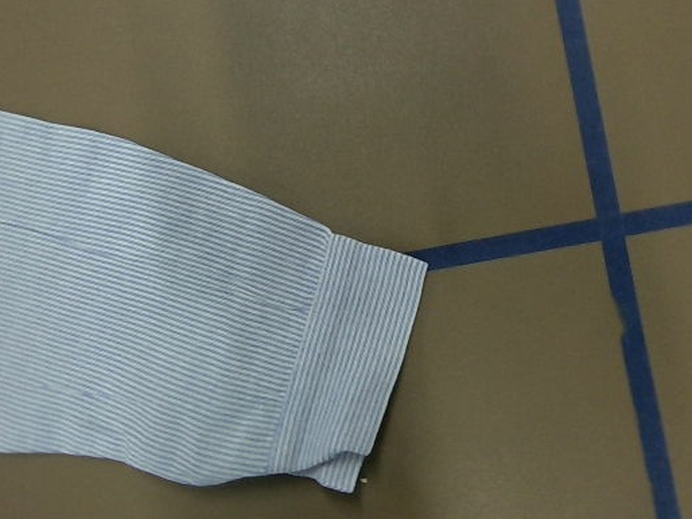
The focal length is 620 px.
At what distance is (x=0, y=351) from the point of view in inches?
11.15

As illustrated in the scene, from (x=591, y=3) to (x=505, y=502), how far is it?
0.707 feet

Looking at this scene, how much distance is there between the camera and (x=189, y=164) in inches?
10.91

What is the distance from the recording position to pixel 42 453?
0.926 feet

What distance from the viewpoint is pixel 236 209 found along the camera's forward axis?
0.893 feet

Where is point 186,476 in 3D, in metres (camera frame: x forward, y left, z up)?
(0.267, 0.069, -0.094)

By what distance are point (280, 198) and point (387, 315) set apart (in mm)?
70

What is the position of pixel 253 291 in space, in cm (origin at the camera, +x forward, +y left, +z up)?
(27.1, 4.0, -1.4)

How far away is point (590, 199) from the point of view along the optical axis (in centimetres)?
26.5

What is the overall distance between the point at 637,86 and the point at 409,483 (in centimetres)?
19.5

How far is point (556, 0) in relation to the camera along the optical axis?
0.268 meters

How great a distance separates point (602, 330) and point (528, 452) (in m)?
0.060

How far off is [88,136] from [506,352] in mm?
210

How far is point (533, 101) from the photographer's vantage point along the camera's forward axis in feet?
0.880

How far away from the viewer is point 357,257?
0.881 feet

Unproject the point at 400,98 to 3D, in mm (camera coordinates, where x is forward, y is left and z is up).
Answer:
(273, -24, 70)

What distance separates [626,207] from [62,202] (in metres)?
0.249

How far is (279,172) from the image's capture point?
27.7cm
